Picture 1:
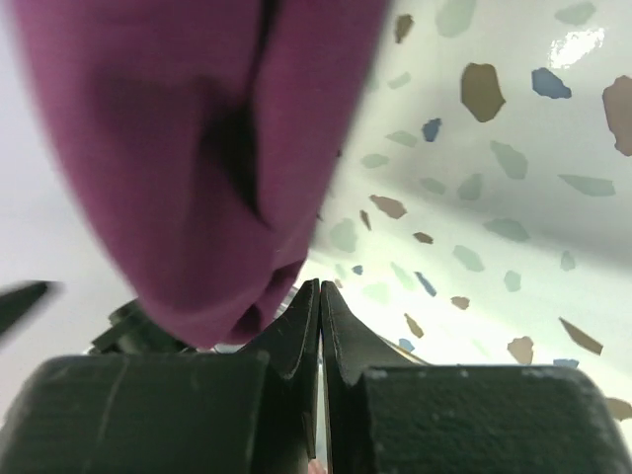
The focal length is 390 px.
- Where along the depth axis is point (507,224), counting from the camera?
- 147 mm
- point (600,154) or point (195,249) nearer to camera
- point (600,154)
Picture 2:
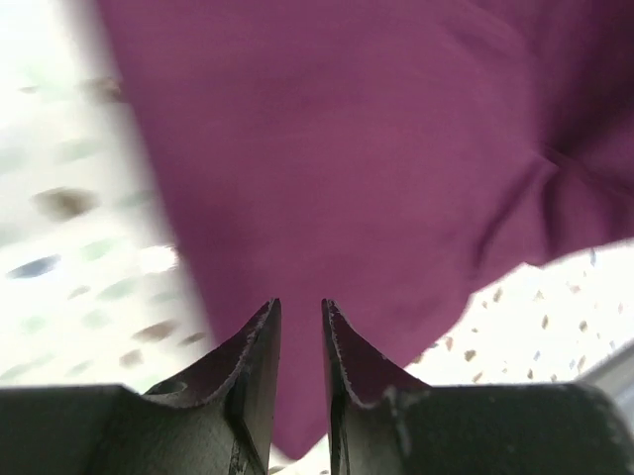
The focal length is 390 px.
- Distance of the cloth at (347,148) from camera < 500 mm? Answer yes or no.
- yes
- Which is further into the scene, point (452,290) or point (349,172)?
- point (452,290)
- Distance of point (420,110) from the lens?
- 234 mm
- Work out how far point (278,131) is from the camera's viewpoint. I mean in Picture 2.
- 196 mm
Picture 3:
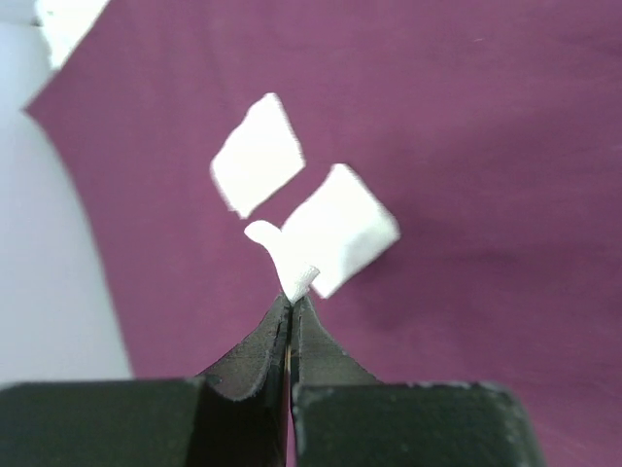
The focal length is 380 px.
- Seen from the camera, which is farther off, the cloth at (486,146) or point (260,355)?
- the cloth at (486,146)
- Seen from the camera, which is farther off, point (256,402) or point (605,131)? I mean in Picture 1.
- point (605,131)
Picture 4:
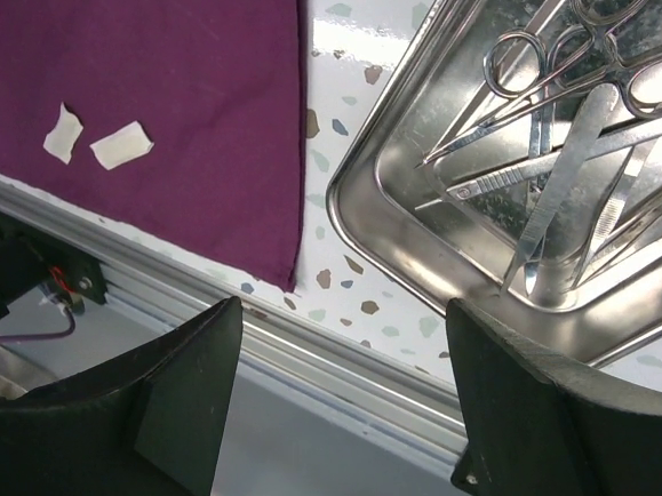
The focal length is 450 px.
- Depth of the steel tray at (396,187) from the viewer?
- 259 mm
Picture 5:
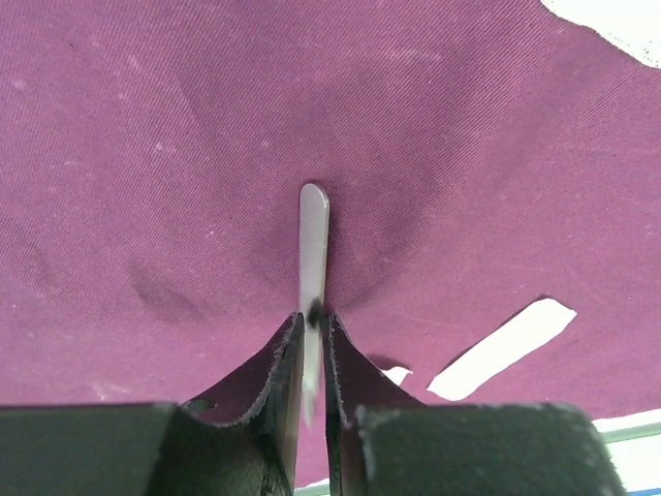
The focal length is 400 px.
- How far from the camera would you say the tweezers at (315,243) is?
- 133 mm
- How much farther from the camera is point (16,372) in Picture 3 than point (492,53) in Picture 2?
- 117 mm
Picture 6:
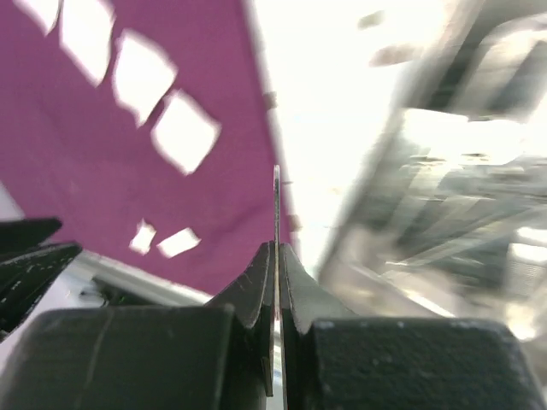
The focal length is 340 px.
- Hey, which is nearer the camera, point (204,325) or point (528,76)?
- point (204,325)
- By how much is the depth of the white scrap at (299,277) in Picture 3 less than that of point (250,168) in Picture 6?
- 137 mm
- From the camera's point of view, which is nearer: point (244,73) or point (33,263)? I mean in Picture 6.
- point (244,73)
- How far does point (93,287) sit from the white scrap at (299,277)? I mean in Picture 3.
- 409 mm
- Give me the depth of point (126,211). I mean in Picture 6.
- 415 mm
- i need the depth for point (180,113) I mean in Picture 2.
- 187 mm
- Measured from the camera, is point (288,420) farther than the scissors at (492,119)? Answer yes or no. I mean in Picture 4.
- yes
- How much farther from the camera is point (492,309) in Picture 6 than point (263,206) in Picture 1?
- 71 mm
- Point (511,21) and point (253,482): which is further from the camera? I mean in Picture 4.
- point (253,482)
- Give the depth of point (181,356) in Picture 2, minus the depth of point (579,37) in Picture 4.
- 66 mm
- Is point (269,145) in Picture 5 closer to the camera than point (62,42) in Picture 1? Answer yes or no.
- no
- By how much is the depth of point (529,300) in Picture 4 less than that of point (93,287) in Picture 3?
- 193 mm
